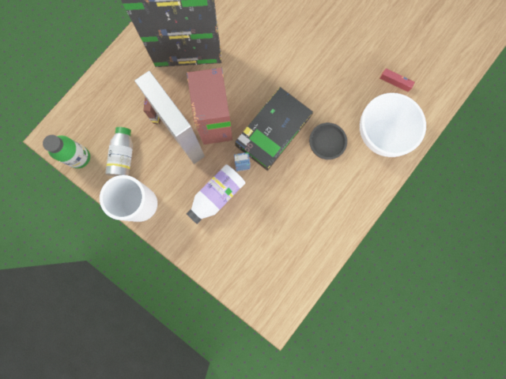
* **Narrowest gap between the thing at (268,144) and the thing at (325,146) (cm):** 2 cm
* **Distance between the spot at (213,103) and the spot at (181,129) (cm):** 9 cm
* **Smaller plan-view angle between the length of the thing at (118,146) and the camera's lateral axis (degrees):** 85 degrees
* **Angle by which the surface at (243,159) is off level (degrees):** 0 degrees
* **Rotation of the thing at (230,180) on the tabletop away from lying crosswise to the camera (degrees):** 47 degrees
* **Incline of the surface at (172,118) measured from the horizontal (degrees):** 0 degrees
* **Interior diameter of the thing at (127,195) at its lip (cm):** 7 cm
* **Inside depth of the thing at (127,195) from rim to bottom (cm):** 10 cm
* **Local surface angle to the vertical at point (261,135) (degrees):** 90 degrees
